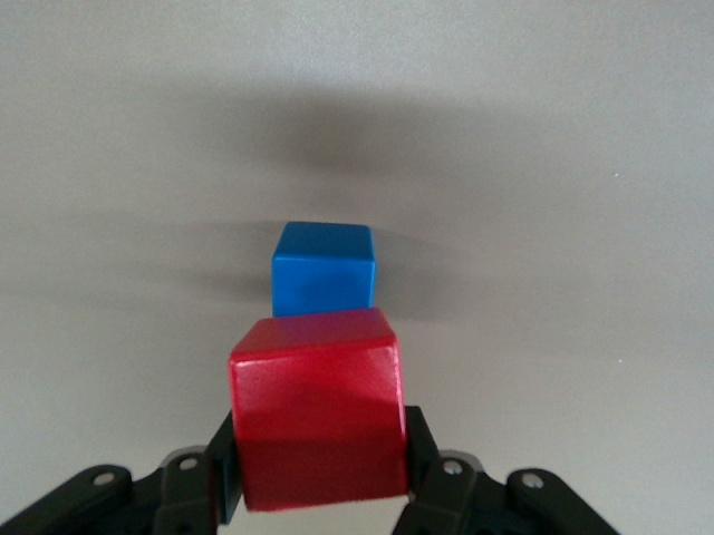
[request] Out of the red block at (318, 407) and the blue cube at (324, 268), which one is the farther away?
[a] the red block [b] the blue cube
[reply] b
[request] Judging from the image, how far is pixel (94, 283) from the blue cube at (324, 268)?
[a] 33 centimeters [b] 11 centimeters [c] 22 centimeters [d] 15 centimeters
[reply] d
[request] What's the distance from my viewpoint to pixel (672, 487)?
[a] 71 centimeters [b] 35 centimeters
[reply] b
